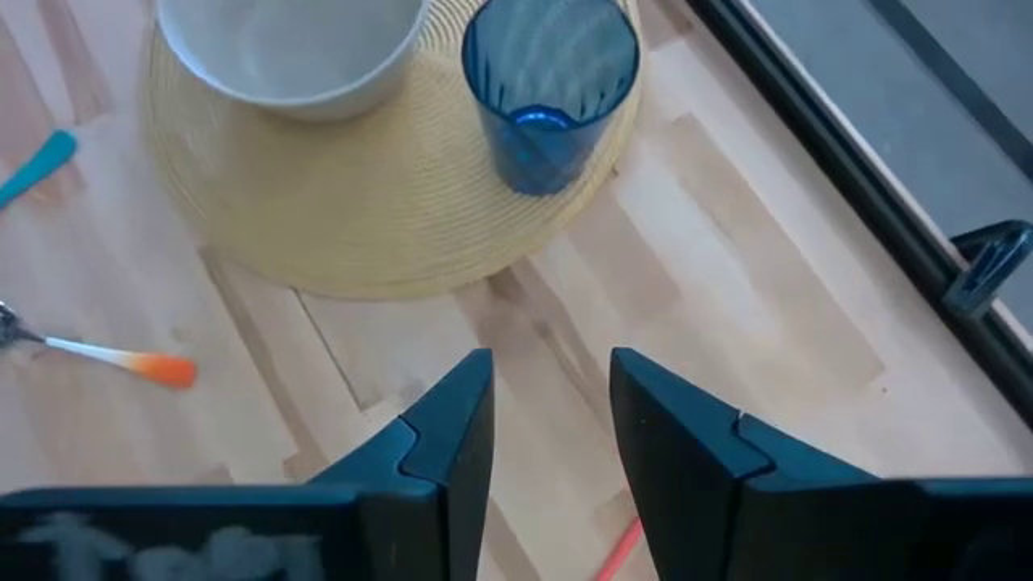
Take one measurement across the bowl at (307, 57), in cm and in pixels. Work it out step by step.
Real span: about 13.4 cm
Edge pixels: (179, 60), (405, 60)
Apparent span = 405 - 179 = 226 px
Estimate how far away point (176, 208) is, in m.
0.361
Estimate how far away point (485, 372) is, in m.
0.093
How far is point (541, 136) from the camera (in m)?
0.260
